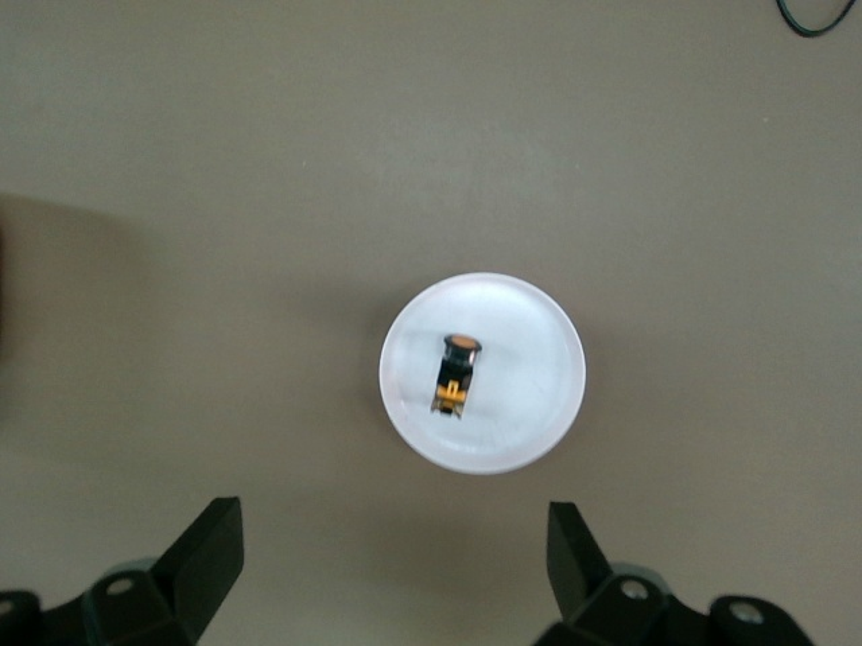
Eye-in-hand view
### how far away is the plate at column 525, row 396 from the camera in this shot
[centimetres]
Looks like 48.4 cm.

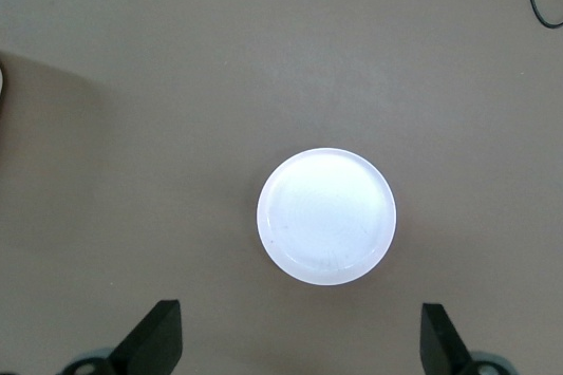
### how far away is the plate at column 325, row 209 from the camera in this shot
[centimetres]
Looks like 55.8 cm.

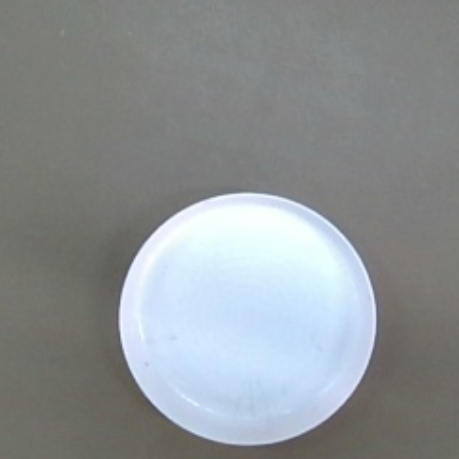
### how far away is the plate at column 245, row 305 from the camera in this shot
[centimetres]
Looks like 53.9 cm.

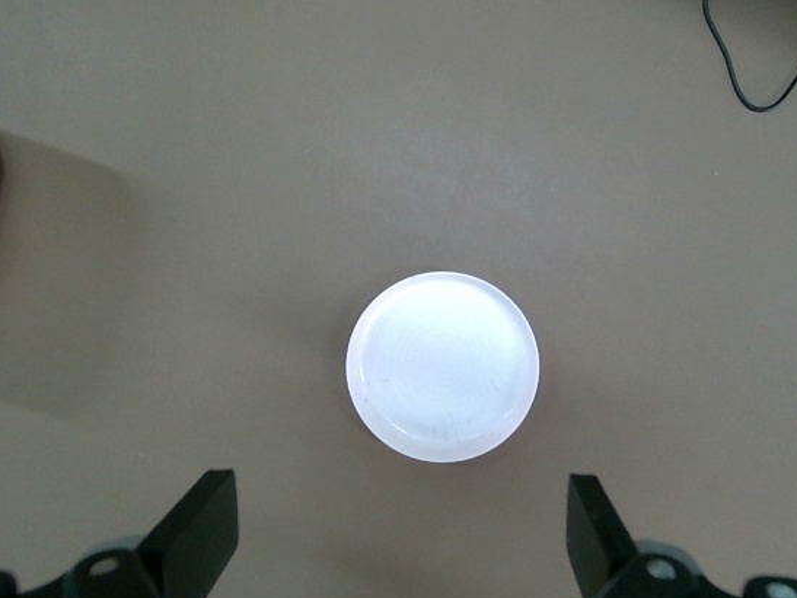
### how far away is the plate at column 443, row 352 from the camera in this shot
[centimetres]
Looks like 55.4 cm.

